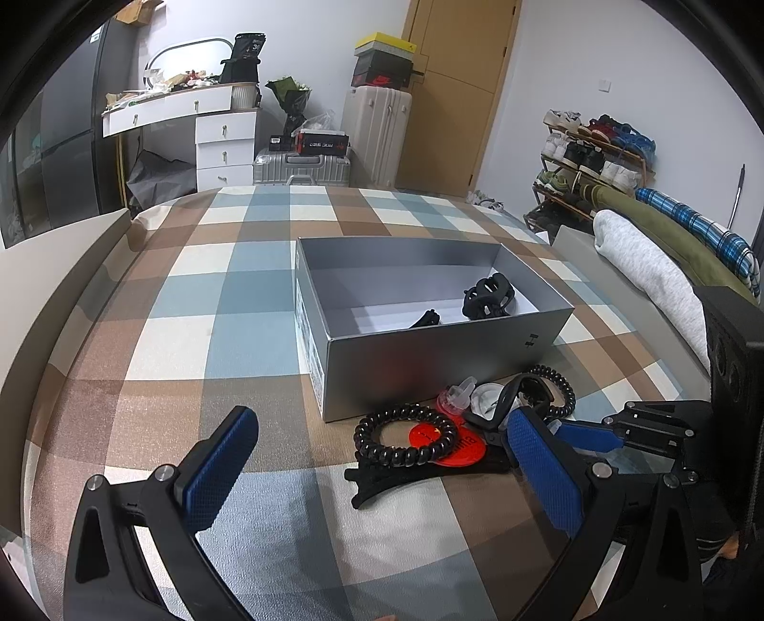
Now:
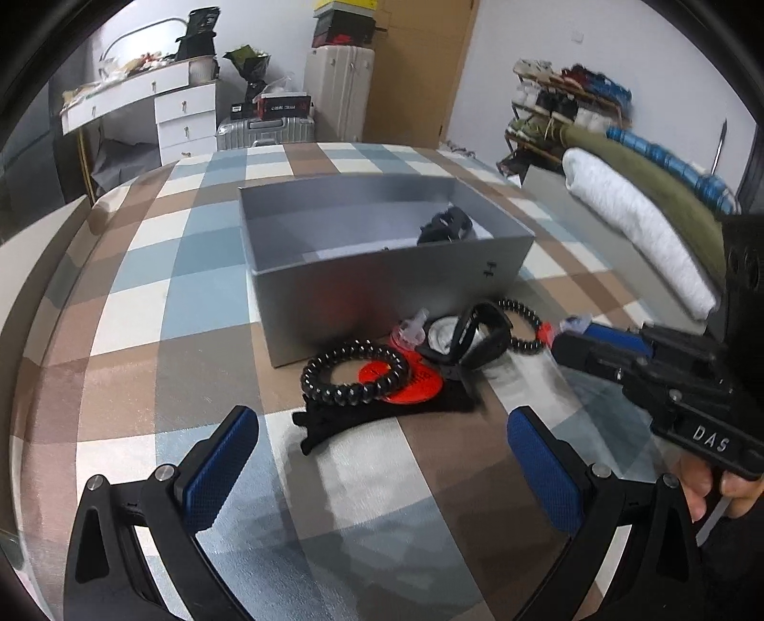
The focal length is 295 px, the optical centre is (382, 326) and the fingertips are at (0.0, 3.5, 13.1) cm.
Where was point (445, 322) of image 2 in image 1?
[486, 388]
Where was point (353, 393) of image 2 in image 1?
[409, 456]
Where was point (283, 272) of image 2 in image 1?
[353, 339]
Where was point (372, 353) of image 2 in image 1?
[421, 416]
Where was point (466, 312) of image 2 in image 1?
[514, 386]
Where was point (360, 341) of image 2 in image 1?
[410, 404]
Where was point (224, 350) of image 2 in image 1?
[274, 399]
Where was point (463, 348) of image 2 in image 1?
[504, 414]
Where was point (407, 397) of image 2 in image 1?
[454, 461]
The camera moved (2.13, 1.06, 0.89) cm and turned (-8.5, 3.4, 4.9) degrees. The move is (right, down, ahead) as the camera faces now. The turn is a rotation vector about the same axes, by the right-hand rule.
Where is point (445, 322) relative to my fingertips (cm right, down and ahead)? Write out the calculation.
Same point in image 1: (486, 388)
Lens distortion: too large to triangulate
Estimated depth: about 19.3 cm
Right of the camera = (x - centre x) * depth / focal length = (445 - 382) * 19.3 / 295 = 4.1 cm
Down from the camera = (y - centre y) * depth / focal length = (322 - 326) * 19.3 / 295 = -0.3 cm
Offset = (right, down, depth) - fingertips = (4.1, -0.3, 19.3) - (0.0, 3.5, 13.1) = (4.1, -3.8, 6.2) cm
Between the fingers? no
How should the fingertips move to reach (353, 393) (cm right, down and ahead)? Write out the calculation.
Same point in image 1: (409, 456)
Lens distortion: small
With the camera's turn undone = (409, 456) rotated by (8.5, -3.4, -4.9) degrees = (399, 404)
Shift in x = 399 - 353 = 46 px
Pixels from centre = 399 - 382 = 17 px
Depth = (focal length * move right - pixels from centre * move ahead) / shift = (295 * 2.13 - 17 * 0.89) / 46 = (628.35 - 15.13) / 46 = 613.22 / 46 = 13.3 cm
Right of the camera = (x - centre x) * depth / focal length = (353 - 382) * 13.3 / 295 = -1.3 cm
Down from the camera = (y - centre y) * depth / focal length = (393 - 326) * 13.3 / 295 = 3.0 cm
Offset = (right, down, depth) - fingertips = (-1.3, 3.0, 13.3) - (0.0, 3.5, 13.1) = (-1.3, -0.5, 0.2) cm
Between the fingers? yes
